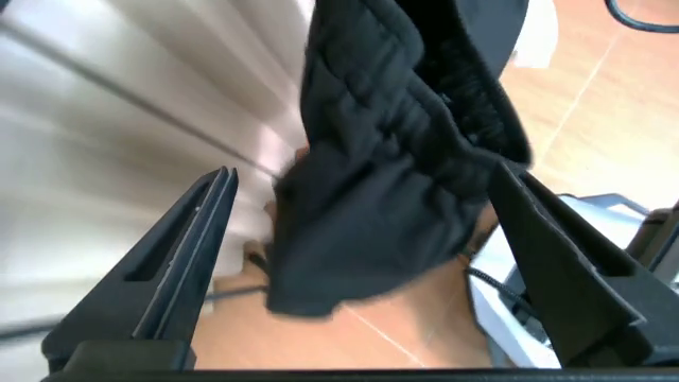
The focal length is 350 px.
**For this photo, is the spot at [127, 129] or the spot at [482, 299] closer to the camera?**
spot at [127, 129]

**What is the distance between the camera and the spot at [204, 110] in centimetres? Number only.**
87.5

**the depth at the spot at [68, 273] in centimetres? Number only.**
78.5

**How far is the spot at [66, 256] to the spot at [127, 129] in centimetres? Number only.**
31.7

